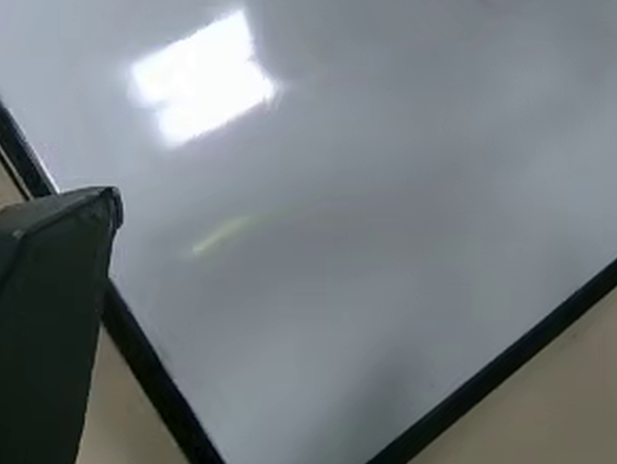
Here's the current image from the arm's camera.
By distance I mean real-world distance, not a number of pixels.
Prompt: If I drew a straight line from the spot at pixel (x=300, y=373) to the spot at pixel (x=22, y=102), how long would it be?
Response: Roughly 0.07 m.

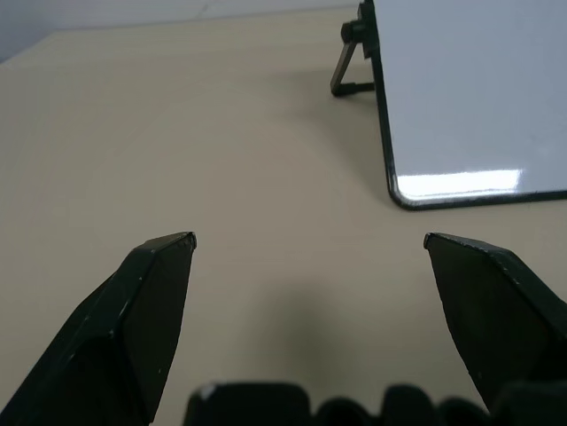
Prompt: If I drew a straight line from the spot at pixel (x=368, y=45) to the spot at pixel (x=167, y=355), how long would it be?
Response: Roughly 0.21 m.

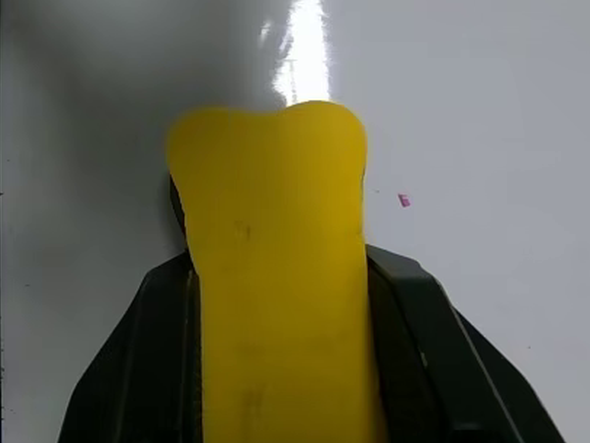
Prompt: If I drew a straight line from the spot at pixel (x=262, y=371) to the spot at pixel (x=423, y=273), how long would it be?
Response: Roughly 0.03 m.

